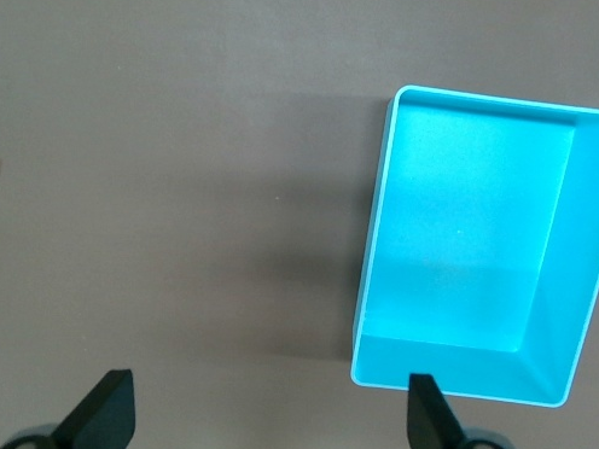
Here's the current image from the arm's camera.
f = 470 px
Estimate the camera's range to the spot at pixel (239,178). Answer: Approximately 56.0 centimetres
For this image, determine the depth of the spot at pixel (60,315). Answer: Approximately 61.5 centimetres
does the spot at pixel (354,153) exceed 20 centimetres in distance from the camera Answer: Yes
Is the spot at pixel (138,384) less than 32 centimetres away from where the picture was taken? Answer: No
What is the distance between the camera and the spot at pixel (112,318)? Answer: Approximately 61.3 centimetres
